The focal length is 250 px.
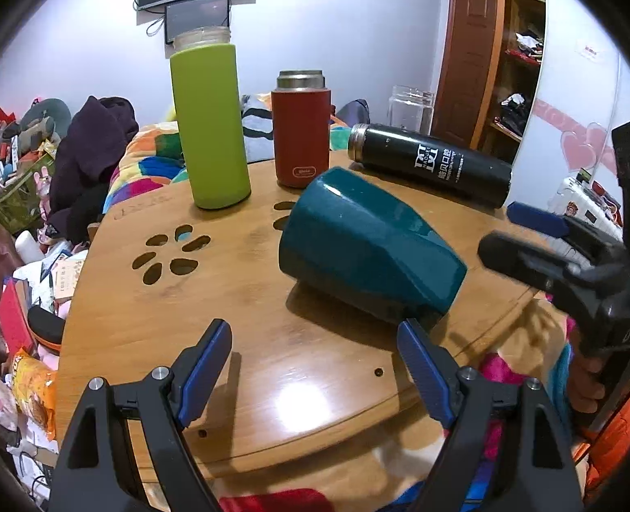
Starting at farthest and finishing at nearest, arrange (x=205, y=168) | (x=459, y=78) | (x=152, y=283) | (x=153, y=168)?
(x=459, y=78) > (x=153, y=168) > (x=205, y=168) > (x=152, y=283)

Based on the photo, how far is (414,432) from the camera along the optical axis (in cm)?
14.9

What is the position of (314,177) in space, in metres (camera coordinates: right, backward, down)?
(0.000, -0.257, -0.084)

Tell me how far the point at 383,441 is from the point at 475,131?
161.5 centimetres

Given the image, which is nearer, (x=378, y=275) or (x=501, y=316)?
(x=378, y=275)

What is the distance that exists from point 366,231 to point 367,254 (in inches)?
0.41

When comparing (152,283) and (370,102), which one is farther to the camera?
(370,102)

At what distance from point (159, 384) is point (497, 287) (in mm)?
225

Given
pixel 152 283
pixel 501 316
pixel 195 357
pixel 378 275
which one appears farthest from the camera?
pixel 152 283

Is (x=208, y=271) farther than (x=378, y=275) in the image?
Yes

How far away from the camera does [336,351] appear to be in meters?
0.133

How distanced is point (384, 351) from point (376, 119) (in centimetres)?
228.4

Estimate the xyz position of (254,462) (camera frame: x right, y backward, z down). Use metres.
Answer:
(-0.029, -0.087, 0.099)

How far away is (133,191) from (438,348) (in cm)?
59.4

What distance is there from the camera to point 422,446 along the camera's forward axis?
139mm

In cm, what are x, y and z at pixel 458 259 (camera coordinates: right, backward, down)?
(7.4, -11.5, 0.2)

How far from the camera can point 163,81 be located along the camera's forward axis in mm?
1085

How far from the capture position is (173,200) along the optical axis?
0.854 feet

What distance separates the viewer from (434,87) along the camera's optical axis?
1856 millimetres

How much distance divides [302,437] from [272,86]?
1870 mm

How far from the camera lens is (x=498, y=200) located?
0.772 ft

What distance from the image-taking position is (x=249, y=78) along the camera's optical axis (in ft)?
4.370

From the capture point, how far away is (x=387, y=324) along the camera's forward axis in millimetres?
145
